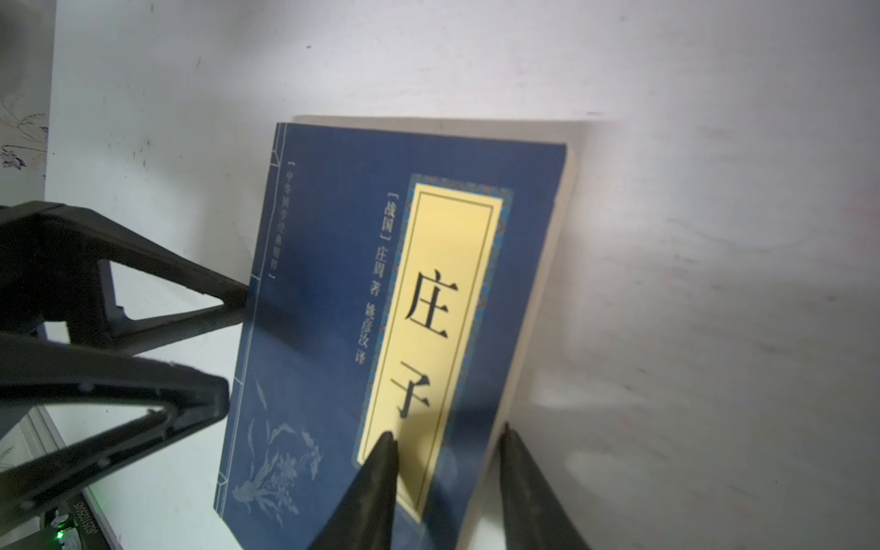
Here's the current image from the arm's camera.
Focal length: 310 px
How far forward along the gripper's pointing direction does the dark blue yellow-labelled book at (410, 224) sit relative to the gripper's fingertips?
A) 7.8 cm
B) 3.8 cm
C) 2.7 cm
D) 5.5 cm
C
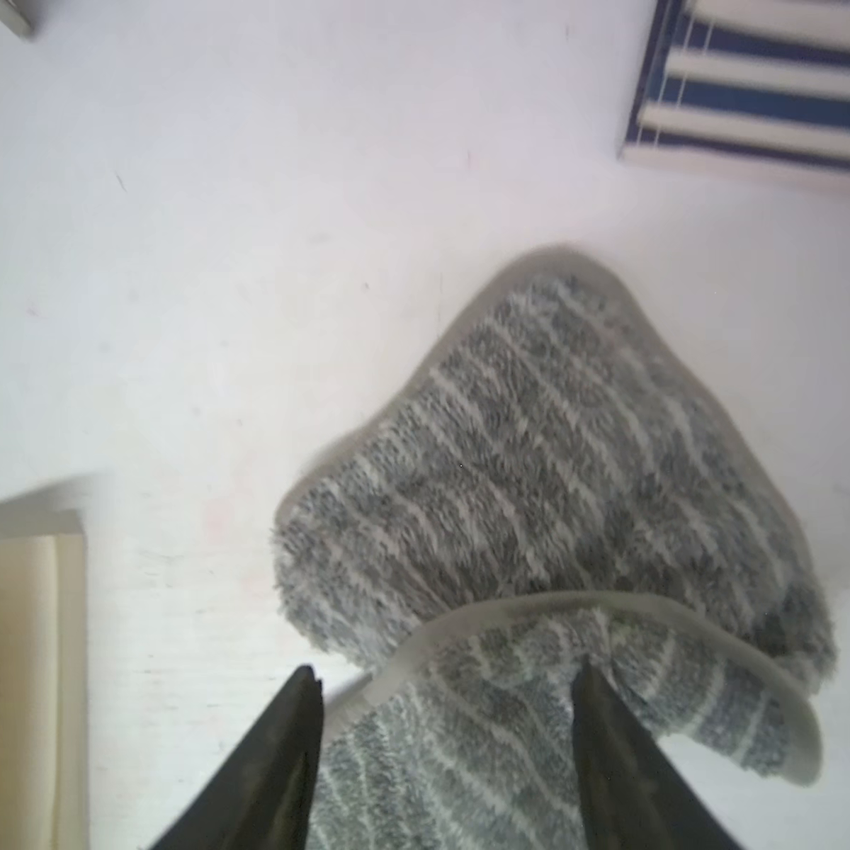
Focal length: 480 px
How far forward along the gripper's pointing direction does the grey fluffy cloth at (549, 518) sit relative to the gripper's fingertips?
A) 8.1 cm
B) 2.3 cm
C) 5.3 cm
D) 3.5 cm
C
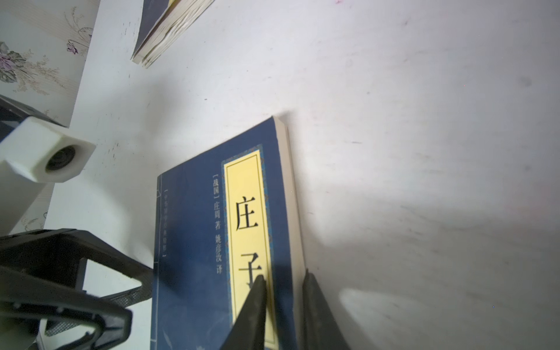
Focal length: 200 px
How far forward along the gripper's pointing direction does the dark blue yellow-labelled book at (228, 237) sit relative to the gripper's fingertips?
1.7 cm
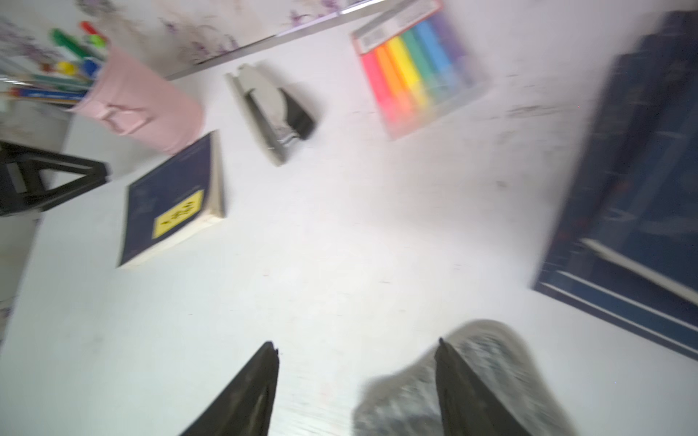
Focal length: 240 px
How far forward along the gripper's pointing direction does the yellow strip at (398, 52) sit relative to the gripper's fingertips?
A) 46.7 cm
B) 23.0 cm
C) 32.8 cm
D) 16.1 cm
B
